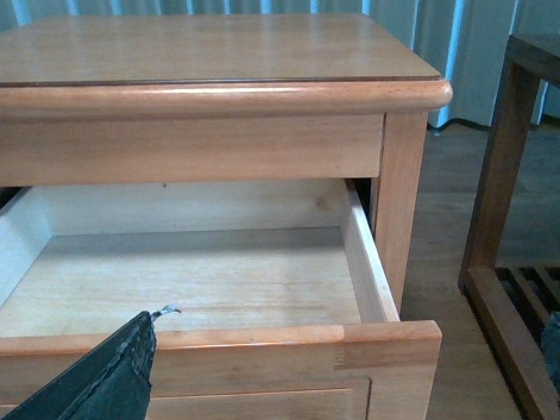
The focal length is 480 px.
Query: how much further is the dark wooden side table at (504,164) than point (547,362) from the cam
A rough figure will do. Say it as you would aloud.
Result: Sixty-six centimetres
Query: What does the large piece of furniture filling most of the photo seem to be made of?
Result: Light brown wood
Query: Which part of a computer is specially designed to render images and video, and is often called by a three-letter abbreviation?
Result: The GPU (graphics processing unit)
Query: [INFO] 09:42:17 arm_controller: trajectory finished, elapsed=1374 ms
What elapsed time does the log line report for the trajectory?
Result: The log line reports an elapsed time of 1374 ms.
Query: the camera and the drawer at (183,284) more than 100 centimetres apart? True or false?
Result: False
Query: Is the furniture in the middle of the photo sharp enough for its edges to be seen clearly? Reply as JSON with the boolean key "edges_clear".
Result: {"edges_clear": true}
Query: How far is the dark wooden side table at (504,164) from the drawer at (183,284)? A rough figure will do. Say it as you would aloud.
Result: Fifty-six centimetres
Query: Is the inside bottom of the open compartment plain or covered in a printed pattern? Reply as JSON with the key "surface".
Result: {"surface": "plain"}
